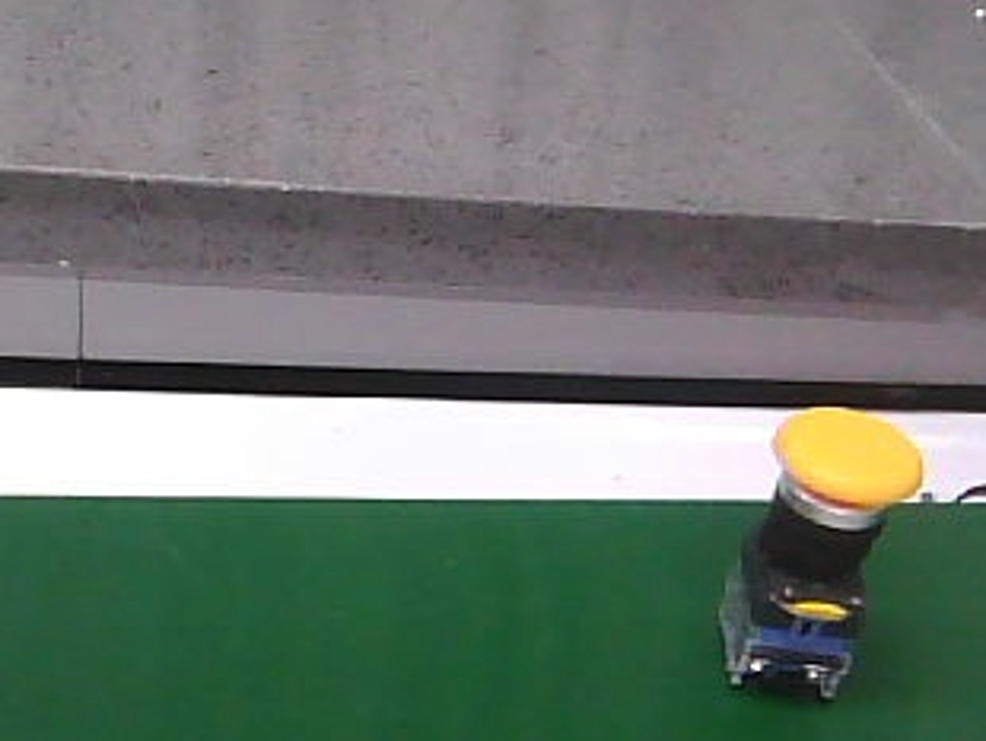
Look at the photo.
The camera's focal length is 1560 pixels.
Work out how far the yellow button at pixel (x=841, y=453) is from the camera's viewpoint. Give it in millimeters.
Roughly 395 mm.
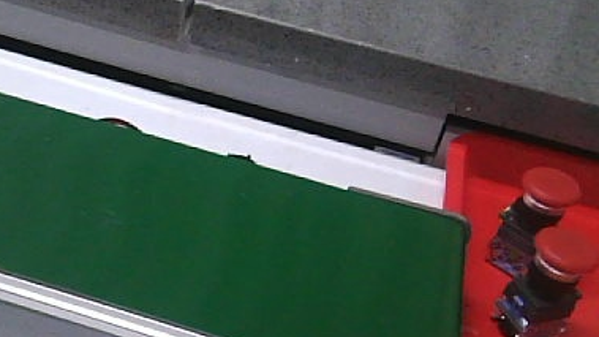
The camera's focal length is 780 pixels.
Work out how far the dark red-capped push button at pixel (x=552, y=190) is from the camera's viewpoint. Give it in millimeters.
Roughly 510 mm.
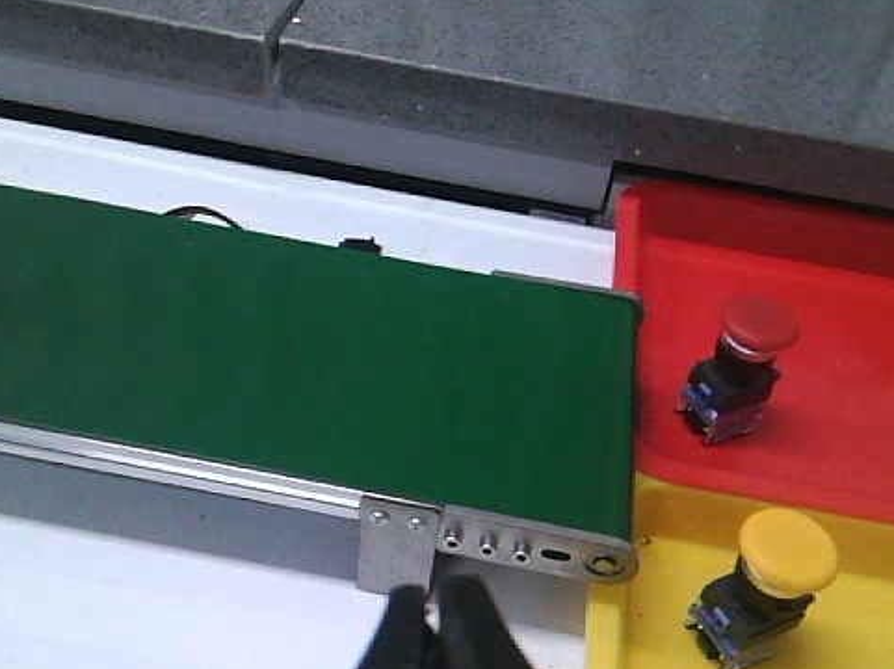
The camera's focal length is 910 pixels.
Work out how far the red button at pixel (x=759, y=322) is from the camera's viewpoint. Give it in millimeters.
Roughly 445 mm.
